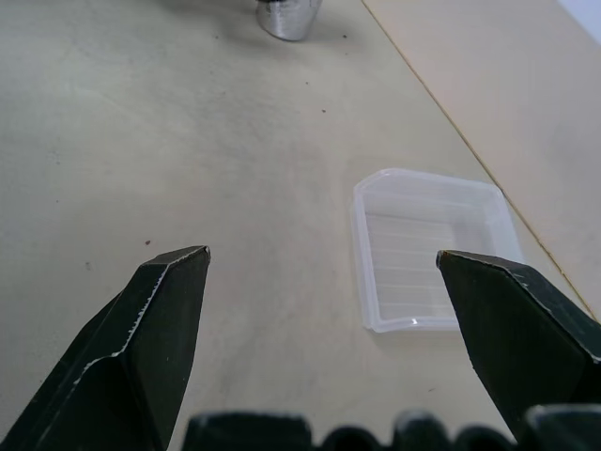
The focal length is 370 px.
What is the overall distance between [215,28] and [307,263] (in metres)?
0.224

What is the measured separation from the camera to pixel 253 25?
1.089ft

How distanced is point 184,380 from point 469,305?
0.225 feet

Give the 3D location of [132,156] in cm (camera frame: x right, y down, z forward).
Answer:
(-10.2, -4.4, 23.4)

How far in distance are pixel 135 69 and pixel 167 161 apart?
0.084 metres

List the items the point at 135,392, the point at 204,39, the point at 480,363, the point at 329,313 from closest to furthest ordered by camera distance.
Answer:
the point at 135,392, the point at 480,363, the point at 329,313, the point at 204,39

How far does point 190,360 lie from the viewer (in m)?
0.088

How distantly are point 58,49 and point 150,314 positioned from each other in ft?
0.893

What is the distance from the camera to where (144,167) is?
9.15 inches

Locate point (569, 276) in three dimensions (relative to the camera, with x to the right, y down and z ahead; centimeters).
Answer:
(23.0, 4.2, 30.5)

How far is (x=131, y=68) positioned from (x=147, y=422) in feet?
0.880

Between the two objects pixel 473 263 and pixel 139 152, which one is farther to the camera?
pixel 139 152

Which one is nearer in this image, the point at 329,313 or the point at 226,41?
the point at 329,313

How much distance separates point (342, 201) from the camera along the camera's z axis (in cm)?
27.0

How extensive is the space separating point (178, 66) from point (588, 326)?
29.7 cm

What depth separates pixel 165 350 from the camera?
0.232ft

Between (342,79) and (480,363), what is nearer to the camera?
(480,363)

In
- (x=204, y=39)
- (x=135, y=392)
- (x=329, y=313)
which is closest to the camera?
(x=135, y=392)

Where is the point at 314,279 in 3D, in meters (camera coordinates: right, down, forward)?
(0.012, 0.033, 0.230)

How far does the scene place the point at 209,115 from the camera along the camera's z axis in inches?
10.62

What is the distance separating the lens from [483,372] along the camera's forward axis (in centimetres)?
8.3

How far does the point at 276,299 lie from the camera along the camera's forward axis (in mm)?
216

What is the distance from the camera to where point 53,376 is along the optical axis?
0.186 ft
